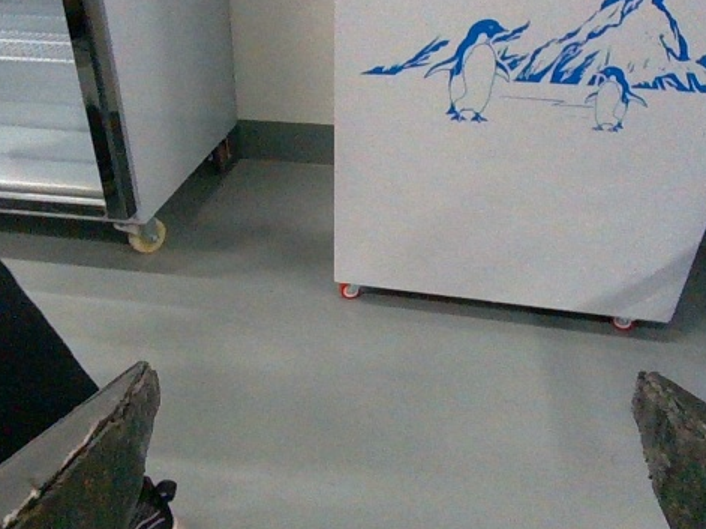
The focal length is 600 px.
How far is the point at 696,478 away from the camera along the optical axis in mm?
84

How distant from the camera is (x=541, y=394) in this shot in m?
0.865

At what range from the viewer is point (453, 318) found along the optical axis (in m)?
1.003

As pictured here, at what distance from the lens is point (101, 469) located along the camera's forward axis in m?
0.079

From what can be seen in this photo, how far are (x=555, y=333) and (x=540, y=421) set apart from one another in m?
0.199

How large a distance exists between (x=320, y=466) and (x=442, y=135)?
0.466 meters

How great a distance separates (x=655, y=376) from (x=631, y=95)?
0.743 meters

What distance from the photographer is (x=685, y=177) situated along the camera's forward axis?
0.784m

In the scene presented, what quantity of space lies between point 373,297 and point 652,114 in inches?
20.07

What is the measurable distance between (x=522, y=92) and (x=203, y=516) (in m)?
0.654

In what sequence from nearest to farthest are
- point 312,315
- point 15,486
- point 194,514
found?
point 15,486
point 194,514
point 312,315

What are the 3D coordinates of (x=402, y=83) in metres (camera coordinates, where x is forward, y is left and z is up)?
(0.789, -0.065, 0.239)

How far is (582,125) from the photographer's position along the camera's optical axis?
77.1cm

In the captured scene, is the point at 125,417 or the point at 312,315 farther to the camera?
the point at 312,315

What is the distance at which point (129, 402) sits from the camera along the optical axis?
0.285 feet

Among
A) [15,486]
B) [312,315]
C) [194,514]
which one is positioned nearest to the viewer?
[15,486]

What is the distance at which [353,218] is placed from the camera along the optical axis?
919 mm

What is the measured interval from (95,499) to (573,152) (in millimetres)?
806

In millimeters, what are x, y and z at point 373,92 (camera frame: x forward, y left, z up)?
(804, -28, 232)

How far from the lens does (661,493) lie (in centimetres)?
9.3

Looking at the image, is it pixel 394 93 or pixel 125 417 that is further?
pixel 394 93

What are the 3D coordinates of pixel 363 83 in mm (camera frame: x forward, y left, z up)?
(799, -14, 242)
